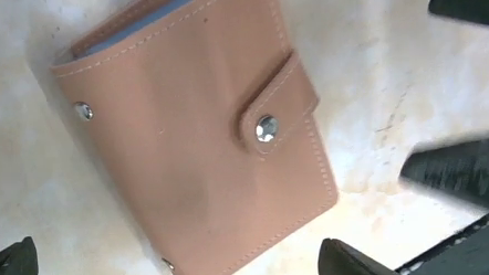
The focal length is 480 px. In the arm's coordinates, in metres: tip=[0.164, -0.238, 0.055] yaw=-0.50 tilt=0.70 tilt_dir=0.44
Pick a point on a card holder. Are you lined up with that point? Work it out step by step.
Card holder: pixel (191, 96)
Spot straight below the gripper: (140, 218)
Offset right in the picture ≈ 0.017 m
Offset up in the picture ≈ 0.044 m
Picture right, in the arm's axes = (cos(yaw), sin(yaw)) = (cos(-0.50), sin(-0.50)) = (0.878, -0.479)
Picture up, in the arm's axes = (-sin(yaw), cos(yaw)) = (0.479, 0.878)
Move = offset right × picture right + offset up × picture up = 0.017 × (0.878, -0.479) + 0.044 × (0.479, 0.878) = (0.036, 0.030) m
Target = tip + move = (0.164, -0.238) + (0.036, 0.030) = (0.200, -0.208) m
Length of the move = √(0.036² + 0.030²) = 0.047 m
Lined up (within 0.02 m)? 0.047 ≥ 0.02, so no
